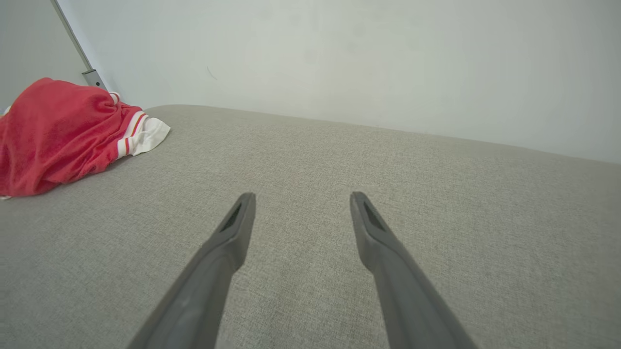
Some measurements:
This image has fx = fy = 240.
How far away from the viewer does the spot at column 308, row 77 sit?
~52.6 cm.
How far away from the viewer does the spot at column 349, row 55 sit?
~46.5 cm.
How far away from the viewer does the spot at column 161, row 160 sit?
~30.7 cm.
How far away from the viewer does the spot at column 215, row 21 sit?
~53.3 cm.
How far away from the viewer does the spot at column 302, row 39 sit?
~48.2 cm.
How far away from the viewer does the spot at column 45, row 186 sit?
~27.8 cm.
